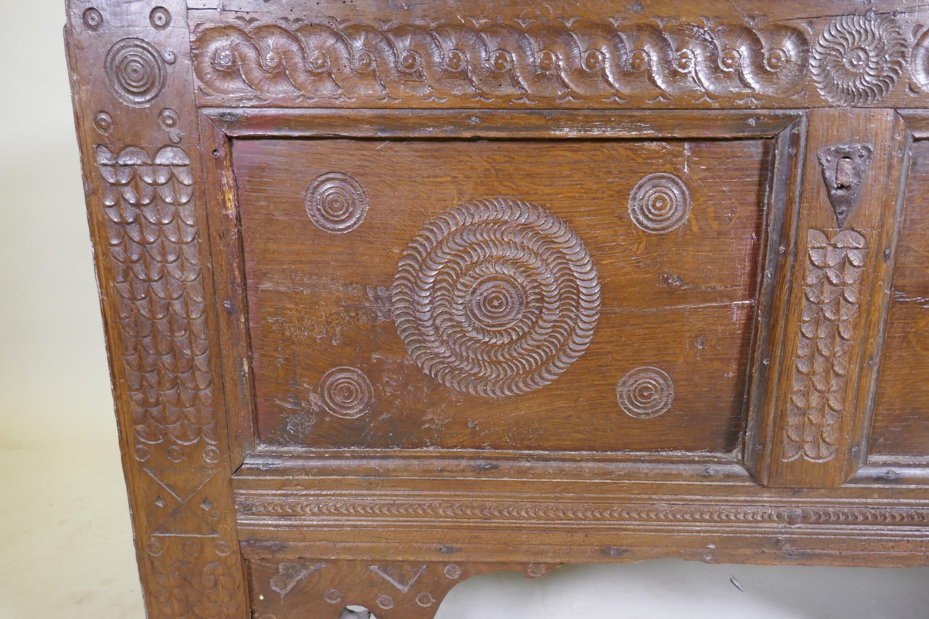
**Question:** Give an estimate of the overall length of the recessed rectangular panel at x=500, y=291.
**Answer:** 375 millimeters

